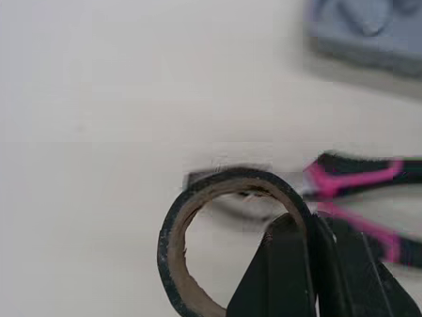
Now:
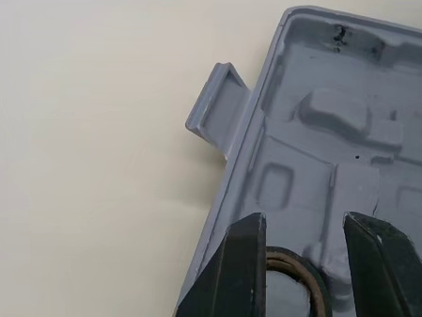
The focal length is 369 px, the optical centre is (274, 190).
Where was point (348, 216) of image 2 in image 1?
on the gripper
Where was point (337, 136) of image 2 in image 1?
out of view
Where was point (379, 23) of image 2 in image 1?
out of view
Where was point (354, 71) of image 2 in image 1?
out of view
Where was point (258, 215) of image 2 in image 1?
on the gripper
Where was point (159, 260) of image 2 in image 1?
[269, 13]
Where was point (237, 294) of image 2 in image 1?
on the gripper
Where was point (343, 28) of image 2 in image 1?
out of view
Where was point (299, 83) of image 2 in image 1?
out of view
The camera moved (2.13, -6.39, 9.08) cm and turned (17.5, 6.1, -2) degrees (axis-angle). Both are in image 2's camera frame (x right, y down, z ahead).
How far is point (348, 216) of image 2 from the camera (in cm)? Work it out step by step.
In image 1: it moves with the camera, so can't triangulate
Estimated depth ≈ 9.0 cm
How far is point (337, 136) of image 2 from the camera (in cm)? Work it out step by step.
In image 1: out of view, so can't triangulate
Estimated depth ≈ 17.4 cm
